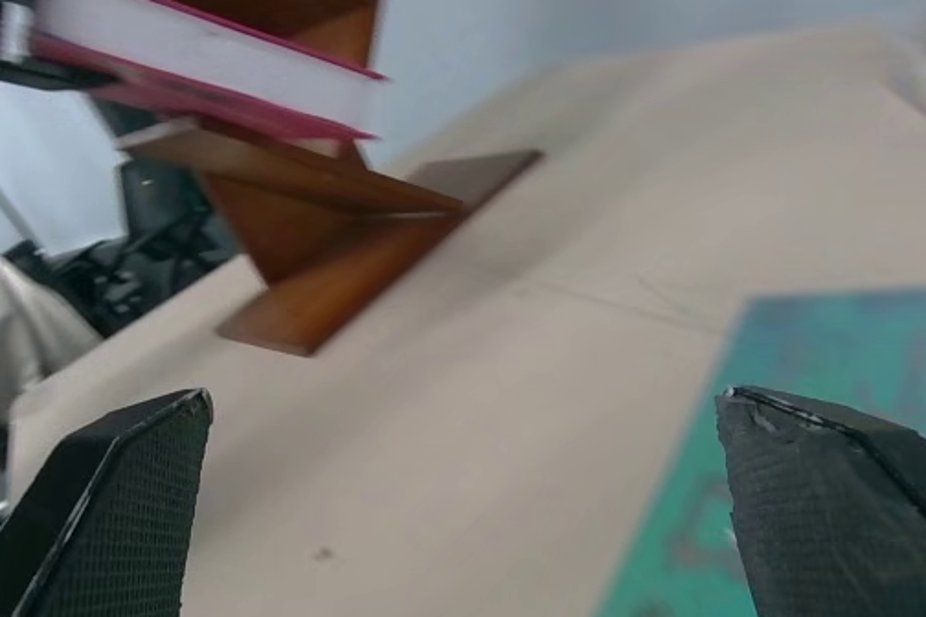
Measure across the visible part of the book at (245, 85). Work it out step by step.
Physical span ≈ 18.7 cm
Opposite edges: (35, 13), (367, 127)
Span in the image = √((367 - 35)² + (127 - 13)²) = 351 px
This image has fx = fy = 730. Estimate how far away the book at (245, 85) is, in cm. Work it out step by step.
Distance = focal length × physical span / span in the image = 730 × 18.7 / 351 = 38.9 cm
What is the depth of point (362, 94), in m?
0.441
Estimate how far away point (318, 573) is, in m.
0.327
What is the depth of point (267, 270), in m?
0.681
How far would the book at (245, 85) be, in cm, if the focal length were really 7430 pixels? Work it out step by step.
Distance = focal length × physical span / span in the image = 7430 × 18.7 / 351 = 395.8 cm
